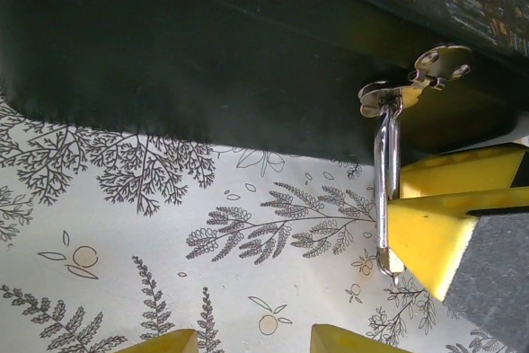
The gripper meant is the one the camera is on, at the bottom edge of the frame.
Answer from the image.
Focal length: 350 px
<question>Along the approach direction, how far is the silver latch at (x=441, y=65) past the fingertips? [meters]</question>
<answer>around 0.048 m</answer>
<question>alignment move for the silver latch at (x=441, y=65)? [meters]</question>
<answer>0.058 m right, 0.067 m up</answer>
